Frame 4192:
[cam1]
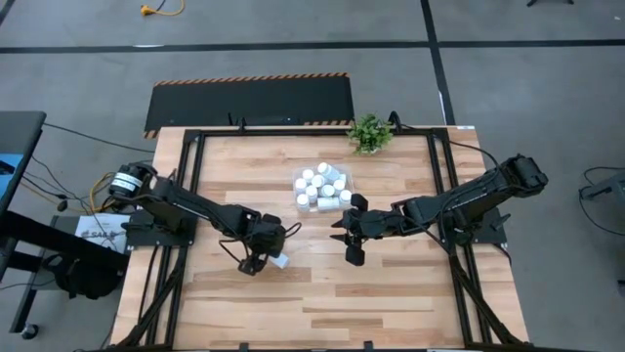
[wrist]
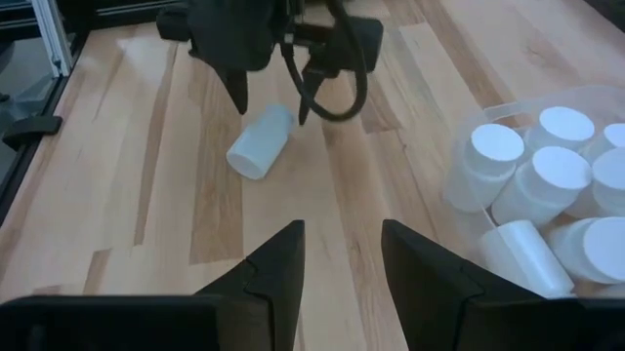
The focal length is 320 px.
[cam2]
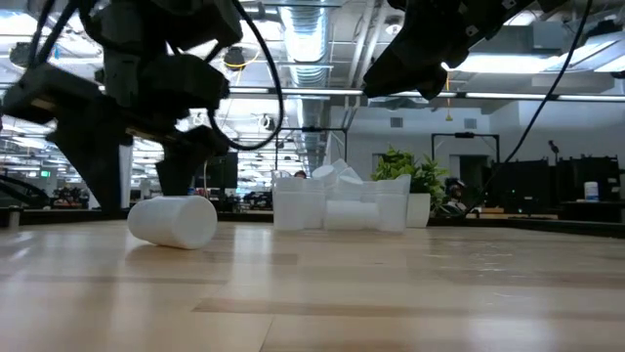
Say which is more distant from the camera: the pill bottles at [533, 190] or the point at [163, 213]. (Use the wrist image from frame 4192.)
the point at [163, 213]
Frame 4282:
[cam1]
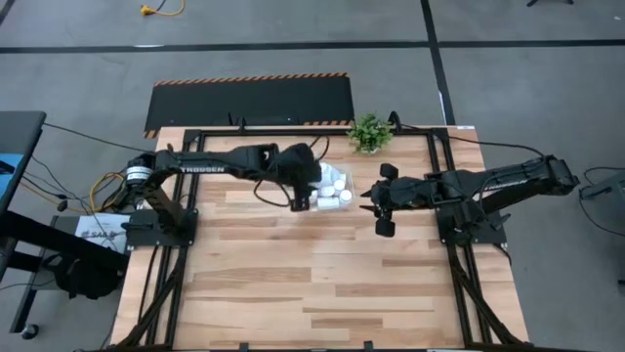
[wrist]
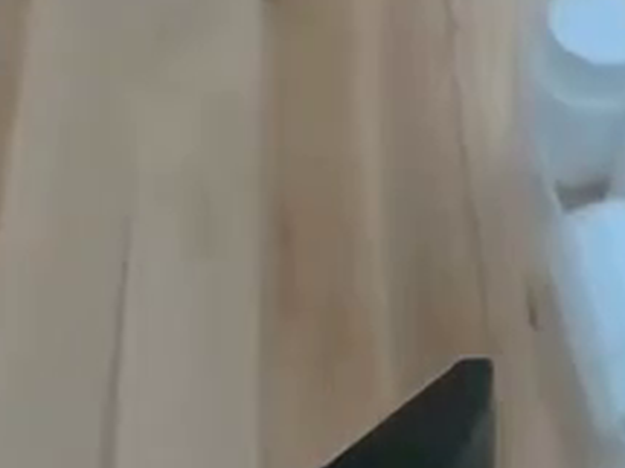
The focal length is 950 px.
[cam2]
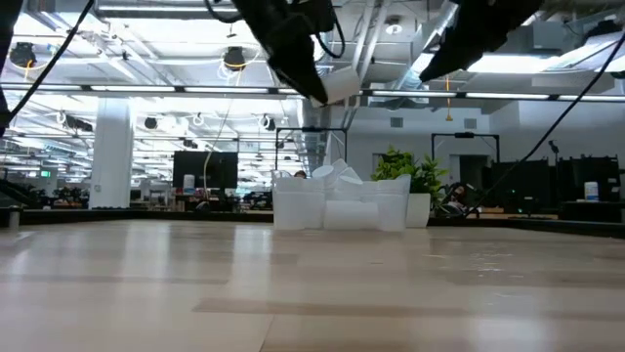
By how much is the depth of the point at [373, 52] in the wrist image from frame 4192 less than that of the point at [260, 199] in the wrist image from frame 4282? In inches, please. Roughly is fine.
5 in
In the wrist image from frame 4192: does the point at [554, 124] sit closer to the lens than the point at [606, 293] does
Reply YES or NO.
NO
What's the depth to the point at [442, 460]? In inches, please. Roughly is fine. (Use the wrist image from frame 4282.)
3 in
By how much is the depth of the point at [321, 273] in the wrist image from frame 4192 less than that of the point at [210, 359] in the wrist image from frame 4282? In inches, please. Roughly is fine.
3 in
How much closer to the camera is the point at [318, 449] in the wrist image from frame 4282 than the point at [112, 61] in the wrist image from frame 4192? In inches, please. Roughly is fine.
5 in
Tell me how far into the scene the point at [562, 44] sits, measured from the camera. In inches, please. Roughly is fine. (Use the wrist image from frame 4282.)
11 in
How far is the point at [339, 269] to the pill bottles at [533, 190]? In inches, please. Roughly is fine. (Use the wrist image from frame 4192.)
6 in
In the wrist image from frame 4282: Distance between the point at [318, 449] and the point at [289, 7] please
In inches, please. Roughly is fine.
7 in
